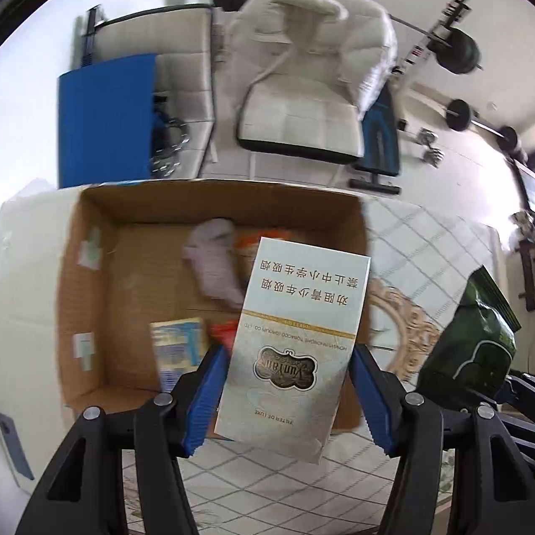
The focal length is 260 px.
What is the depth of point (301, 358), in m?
0.105
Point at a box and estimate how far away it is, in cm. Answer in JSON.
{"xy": [304, 299], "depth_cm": 10.7}
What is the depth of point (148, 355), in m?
0.300
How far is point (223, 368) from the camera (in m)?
0.104
